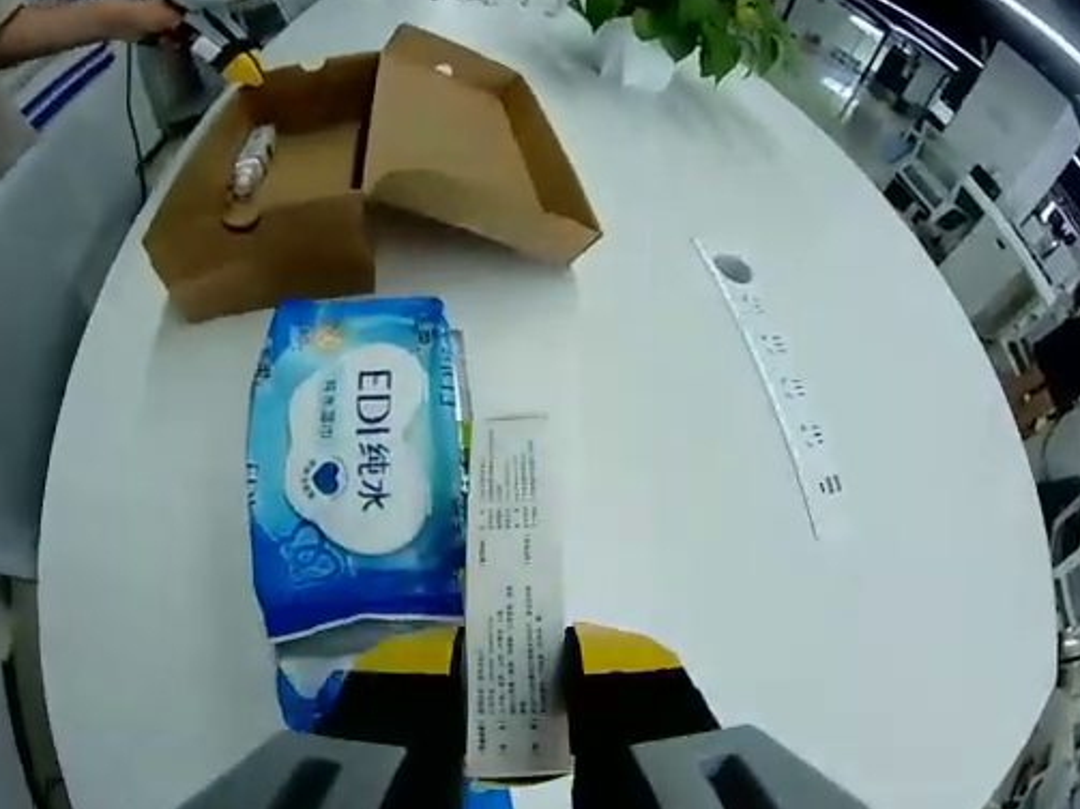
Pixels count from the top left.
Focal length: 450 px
To keep the blue soft wipes pack in the shot while discarding one half, right or left, which half goes?
Right
If the robot grabbed the white printed strip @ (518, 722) when it meant to grab the blue soft wipes pack, did it err to the left or right?
Right
To focus on the white printed strip instead of the blue soft wipes pack, should a photographer set the lens farther or nearer?
Nearer
After mirroring the image top-to-bottom, which would appear higher, the white printed strip or the blue soft wipes pack?
The white printed strip
Calling sorted(objects, key=lambda o: o.y) on pixel coordinates with y pointing down, which is first, the white printed strip or the blue soft wipes pack?
The blue soft wipes pack
